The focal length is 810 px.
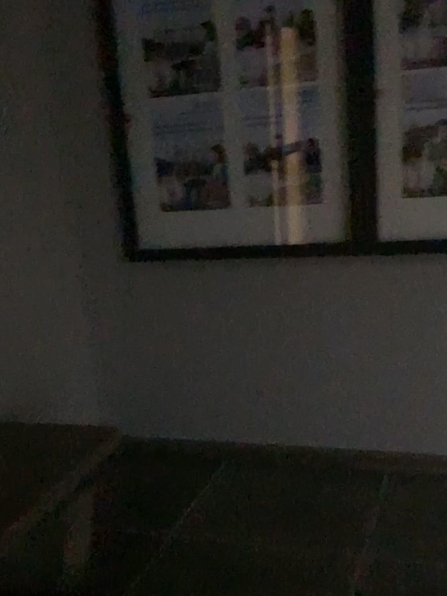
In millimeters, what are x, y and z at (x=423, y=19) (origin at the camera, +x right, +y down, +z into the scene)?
(674, -935, 2797)

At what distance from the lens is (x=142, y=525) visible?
289 centimetres

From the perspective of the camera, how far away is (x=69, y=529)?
2.85m

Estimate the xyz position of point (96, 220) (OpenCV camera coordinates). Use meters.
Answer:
(-0.53, -0.32, 3.36)

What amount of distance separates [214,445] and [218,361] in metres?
0.38

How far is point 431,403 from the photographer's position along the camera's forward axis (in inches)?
122

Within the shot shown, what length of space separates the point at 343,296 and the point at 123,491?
116 cm

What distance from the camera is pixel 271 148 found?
307 cm

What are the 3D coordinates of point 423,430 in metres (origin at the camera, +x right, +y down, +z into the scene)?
(0.78, 0.52, 3.14)

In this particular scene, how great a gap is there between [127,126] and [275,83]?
616 millimetres

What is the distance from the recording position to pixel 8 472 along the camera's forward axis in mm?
2341

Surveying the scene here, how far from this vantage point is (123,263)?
340 cm

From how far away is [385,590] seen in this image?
2.39 m

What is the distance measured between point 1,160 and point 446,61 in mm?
1636

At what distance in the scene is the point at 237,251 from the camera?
317cm

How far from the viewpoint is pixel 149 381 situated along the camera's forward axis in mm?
3483

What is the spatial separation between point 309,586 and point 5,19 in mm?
2309
